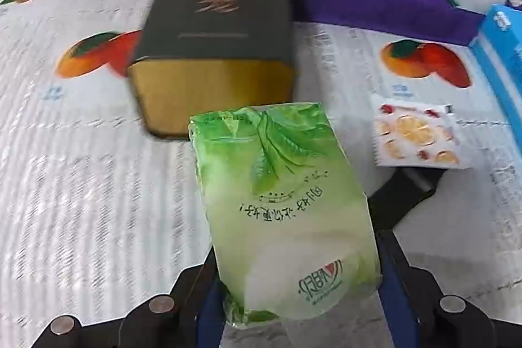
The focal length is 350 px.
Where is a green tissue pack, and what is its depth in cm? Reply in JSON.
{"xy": [284, 204], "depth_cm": 10.2}
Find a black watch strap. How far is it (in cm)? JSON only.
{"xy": [402, 196], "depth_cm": 18.8}
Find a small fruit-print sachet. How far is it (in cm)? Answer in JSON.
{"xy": [419, 134], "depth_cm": 20.7}
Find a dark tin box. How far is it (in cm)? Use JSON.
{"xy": [216, 30], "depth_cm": 14.9}
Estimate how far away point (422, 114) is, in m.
0.225
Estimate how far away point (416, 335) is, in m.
0.069
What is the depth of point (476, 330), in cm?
6.4
